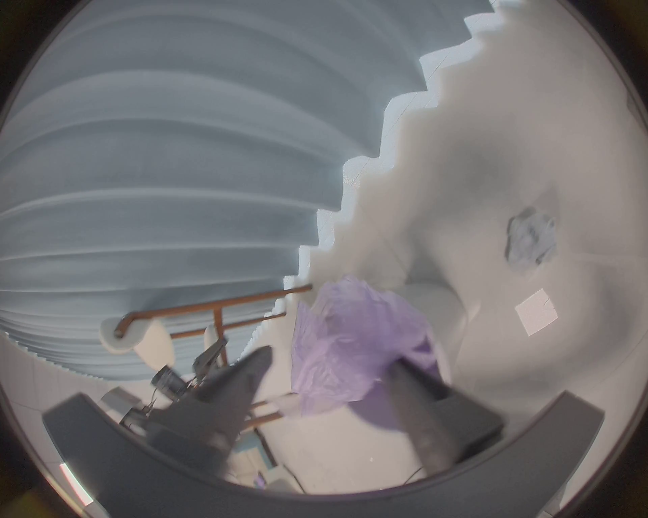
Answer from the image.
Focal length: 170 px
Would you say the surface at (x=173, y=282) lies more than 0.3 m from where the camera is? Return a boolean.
True
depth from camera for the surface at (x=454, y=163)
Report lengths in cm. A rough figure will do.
The surface at (x=454, y=163) appears at a camera distance of 29 cm.
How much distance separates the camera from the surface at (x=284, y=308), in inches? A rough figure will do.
The surface at (x=284, y=308) sits 37 in from the camera.
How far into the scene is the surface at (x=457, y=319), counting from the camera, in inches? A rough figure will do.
The surface at (x=457, y=319) sits 11 in from the camera.
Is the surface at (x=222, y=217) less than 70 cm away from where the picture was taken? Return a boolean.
True
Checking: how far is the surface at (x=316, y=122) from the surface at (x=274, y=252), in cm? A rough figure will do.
The estimated distance from the surface at (x=274, y=252) to the surface at (x=316, y=122) is 50 cm.
